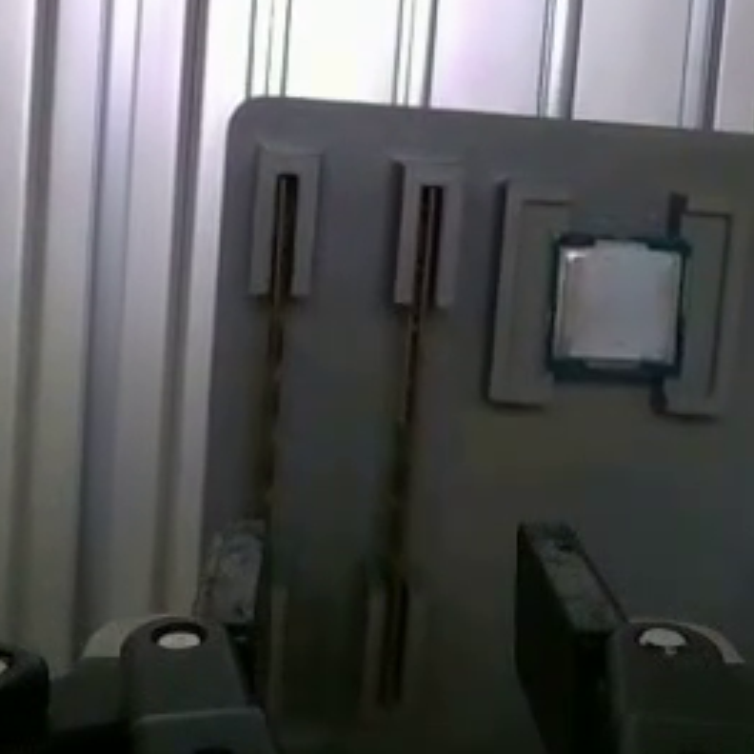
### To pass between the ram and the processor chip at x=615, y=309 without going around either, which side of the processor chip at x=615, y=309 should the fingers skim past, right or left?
left

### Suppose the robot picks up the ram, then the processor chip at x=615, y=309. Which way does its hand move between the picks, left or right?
right

